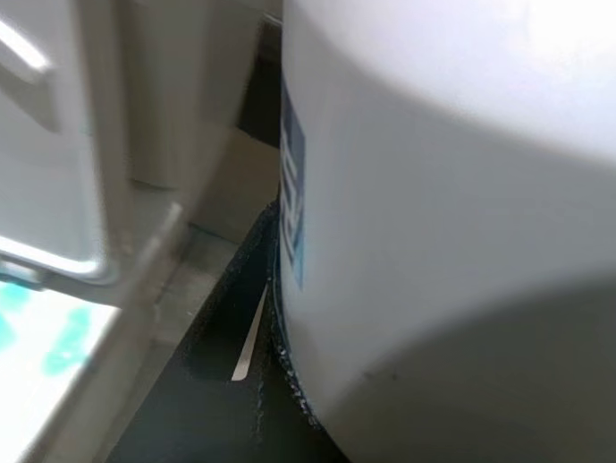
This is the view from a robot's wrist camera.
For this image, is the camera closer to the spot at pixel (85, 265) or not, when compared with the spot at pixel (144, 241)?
yes
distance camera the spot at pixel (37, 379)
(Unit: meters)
0.358 m
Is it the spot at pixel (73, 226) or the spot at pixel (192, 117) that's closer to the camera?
the spot at pixel (73, 226)
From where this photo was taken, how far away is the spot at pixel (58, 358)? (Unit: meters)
0.366 m
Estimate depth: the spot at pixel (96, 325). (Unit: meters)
0.380 m
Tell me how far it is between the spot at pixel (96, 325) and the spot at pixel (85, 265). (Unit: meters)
0.050 m
